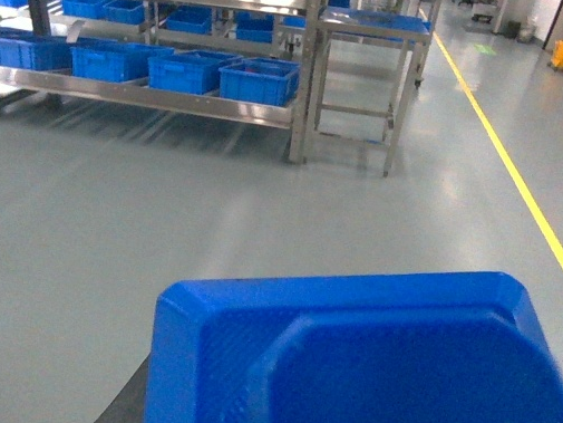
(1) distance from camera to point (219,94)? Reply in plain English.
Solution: Estimated at 2.42 metres.
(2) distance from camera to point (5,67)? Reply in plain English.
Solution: Estimated at 2.45 metres.
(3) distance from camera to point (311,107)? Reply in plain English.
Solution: Estimated at 2.47 metres.
